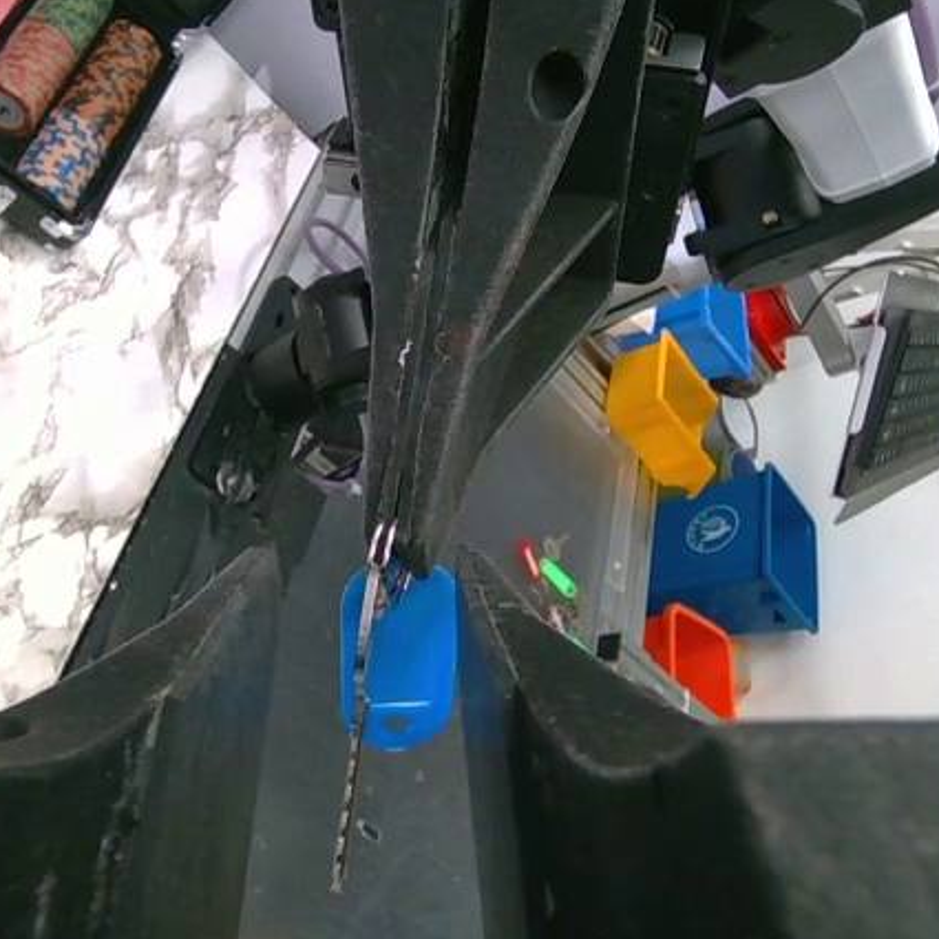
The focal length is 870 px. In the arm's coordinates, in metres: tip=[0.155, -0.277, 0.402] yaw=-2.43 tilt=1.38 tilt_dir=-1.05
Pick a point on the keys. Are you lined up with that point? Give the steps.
Keys: pixel (403, 650)
Going straight down, the gripper lands at: (366, 570)
Error right in the picture ≈ 0.018 m
Error up in the picture ≈ -0.010 m
Picture right, in the arm's axes = (cos(yaw), sin(yaw)) = (cos(-2.43), sin(-2.43)) = (-0.757, -0.653)
Picture up, in the arm's axes = (-sin(yaw), cos(yaw)) = (0.653, -0.757)
Move = error right · picture right + error up · picture up = 0.018 · (-0.757, -0.653) + (-0.010) · (0.653, -0.757) = (-0.020, -0.004) m
Goal = tip + move = (0.155, -0.277) + (-0.020, -0.004) = (0.135, -0.281) m
Length of the move = √((-0.020)² + (-0.004)²) = 0.02040 m
Lined up (within 0.02 m)? 0.02040 ≥ 0.02, so no
